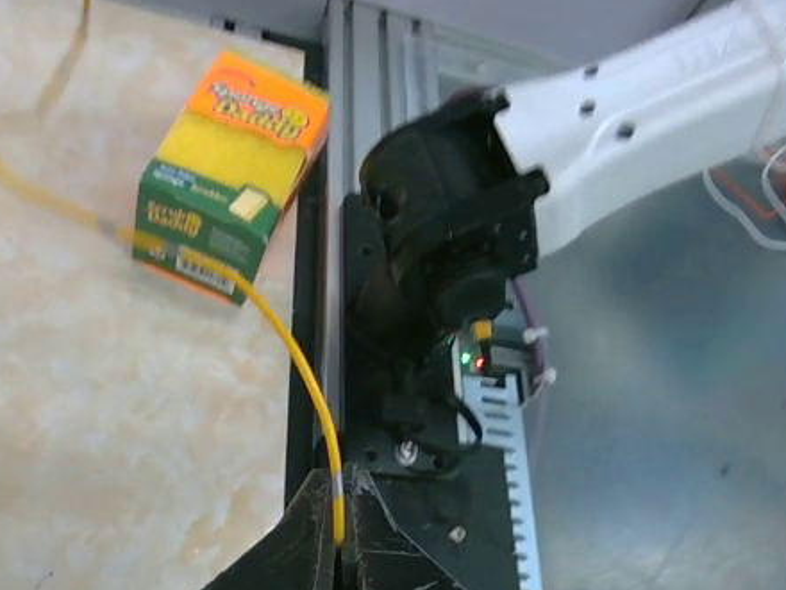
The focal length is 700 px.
**Were the photo reflected across its horizontal midline, where would the barcode seen at (x=186, y=265) end up, right or left?**
Left

**If the box seen at (x=222, y=179) were pushed to the left in the image, would it end up nearer the photo's centre?**
No

**If this picture were projected onto a translucent screen, which side would the box seen at (x=222, y=179) be on for someone watching from behind it: right or left?**
Right

